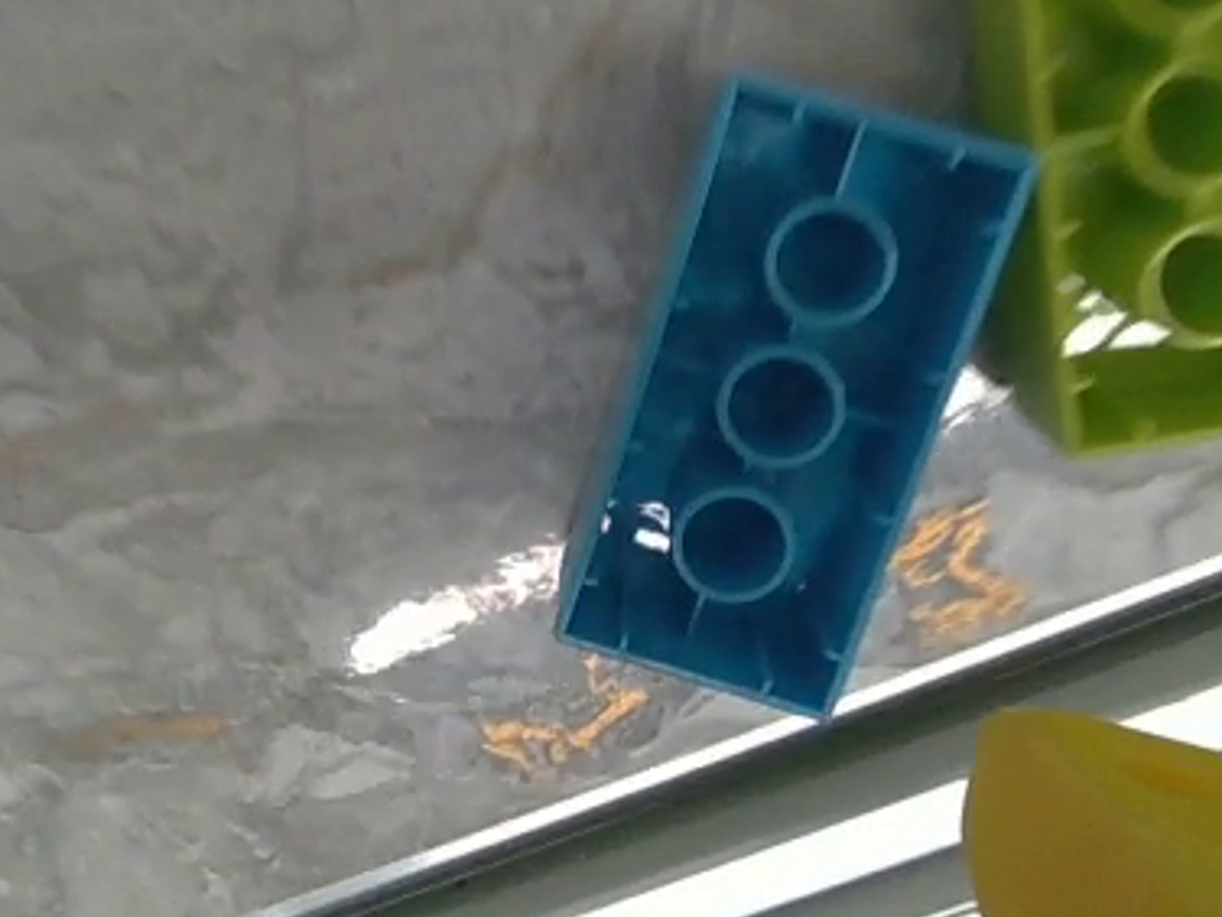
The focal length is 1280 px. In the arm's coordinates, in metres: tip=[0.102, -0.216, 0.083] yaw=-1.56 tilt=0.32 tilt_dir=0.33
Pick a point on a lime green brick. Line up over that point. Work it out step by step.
Lime green brick: pixel (1184, 105)
Spot straight below the gripper: (520, 497)
Error right in the image ≈ 0.069 m
Error up in the image ≈ 0.049 m
Image right, in the arm's axes = (cos(yaw), sin(yaw)) = (cos(-1.56), sin(-1.56)) = (0.011, -1.000)
Image up, in the arm's axes = (-sin(yaw), cos(yaw)) = (1.000, 0.011)
Move = error right * image right + error up * image up = 0.069 * (0.011, -1.000) + 0.049 * (1.000, 0.011) = (0.050, -0.068) m
Goal = tip + move = (0.102, -0.216) + (0.050, -0.068) = (0.152, -0.284) m
Length of the move = sqrt(0.050^2 + (-0.068)^2) = 0.084 m
Lined up before the move (within 0.02 m)? 0.084 >= 0.02, so no
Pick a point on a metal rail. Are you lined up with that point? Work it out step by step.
Metal rail: pixel (755, 821)
Spot straight below the gripper: (520, 497)
Error right in the image ≈ 0.032 m
Error up in the image ≈ -0.045 m
Image right, in the arm's axes = (cos(yaw), sin(yaw)) = (cos(-1.56), sin(-1.56)) = (0.011, -1.000)
Image up, in the arm's axes = (-sin(yaw), cos(yaw)) = (1.000, 0.011)
Move = error right * image right + error up * image up = 0.032 * (0.011, -1.000) + (-0.045) * (1.000, 0.011) = (-0.045, -0.032) m
Goal = tip + move = (0.102, -0.216) + (-0.045, -0.032) = (0.057, -0.248) m
Length of the move = sqrt((-0.045)^2 + (-0.032)^2) = 0.055 m
Lined up (within 0.02 m)? 0.055 >= 0.02, so no
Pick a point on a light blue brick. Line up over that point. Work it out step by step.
Light blue brick: pixel (794, 378)
Spot straight below the gripper: (520, 497)
Error right in the image ≈ 0.030 m
Error up in the image ≈ 0.020 m
Image right, in the arm's axes = (cos(yaw), sin(yaw)) = (cos(-1.56), sin(-1.56)) = (0.011, -1.000)
Image up, in the arm's axes = (-sin(yaw), cos(yaw)) = (1.000, 0.011)
Move = error right * image right + error up * image up = 0.030 * (0.011, -1.000) + 0.020 * (1.000, 0.011) = (0.020, -0.030) m
Goal = tip + move = (0.102, -0.216) + (0.020, -0.030) = (0.122, -0.246) m
Length of the move = sqrt(0.020^2 + (-0.030)^2) = 0.036 m
Lined up before the move (within 0.02 m)? 0.036 >= 0.02, so no
